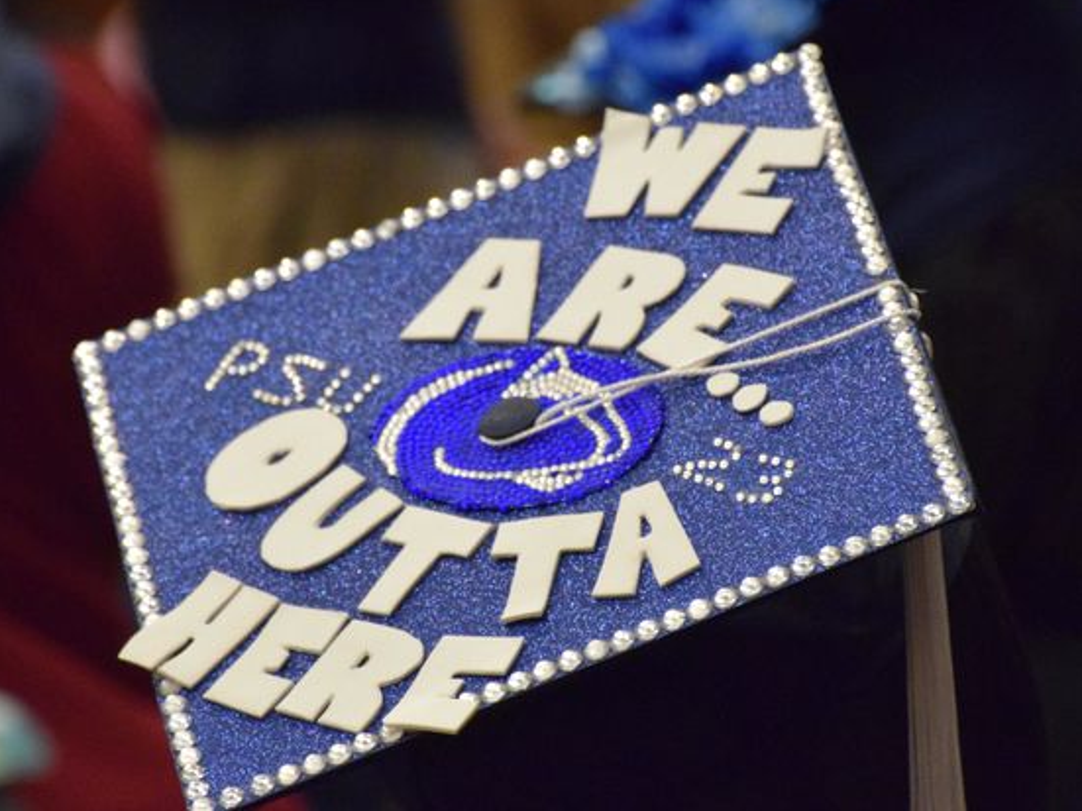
The blue lion head emblem is at a depth of 88.5 cm.
In camera coordinates, the white block letter at pixel (654, 163) has a depth of 91.5 cm.
The spot at pixel (544, 246) has a depth from the camera of 91.9 cm.
Seen from the camera, the spot at pixel (863, 6) lies at a depth of 120.9 cm.
The image puts the spot at pixel (379, 379) at a depth of 91.4 cm.
